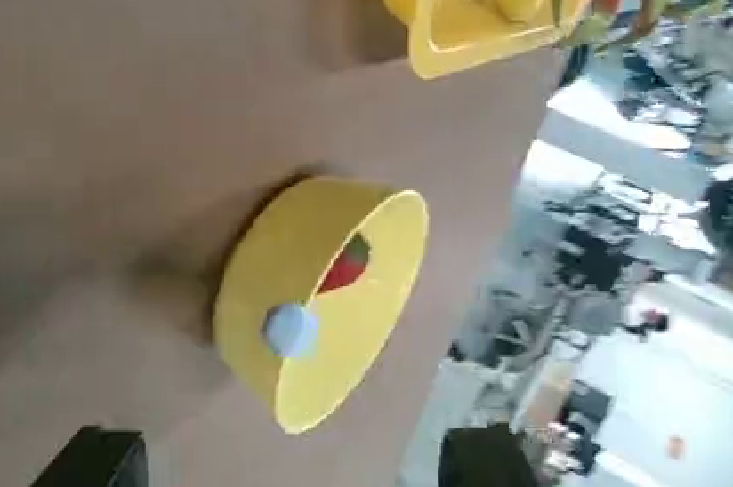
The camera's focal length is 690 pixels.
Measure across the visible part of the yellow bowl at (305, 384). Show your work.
True size ≈ 10.0 cm
Edges: (252, 388), (380, 183)
Size in pixels = √((380 − 252)² + (388 − 183)²) = 242 px
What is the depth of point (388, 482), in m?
0.820
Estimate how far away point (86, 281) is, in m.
0.220
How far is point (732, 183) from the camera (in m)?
1.938
